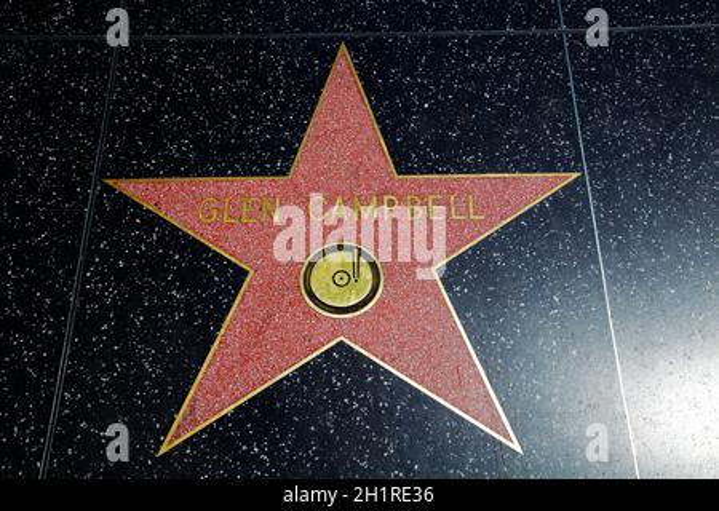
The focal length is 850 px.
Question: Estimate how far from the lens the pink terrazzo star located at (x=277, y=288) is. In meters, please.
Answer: Roughly 1.55 m.

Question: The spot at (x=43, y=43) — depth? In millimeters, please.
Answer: Roughly 1767 mm from the viewpoint.

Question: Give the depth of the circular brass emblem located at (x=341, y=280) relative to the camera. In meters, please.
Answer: 1.56 m or so.

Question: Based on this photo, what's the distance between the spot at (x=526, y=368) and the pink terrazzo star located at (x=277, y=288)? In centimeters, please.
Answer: I get 47 cm.

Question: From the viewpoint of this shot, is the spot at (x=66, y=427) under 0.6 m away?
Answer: No.

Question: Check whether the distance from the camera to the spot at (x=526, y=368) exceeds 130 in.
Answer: No.

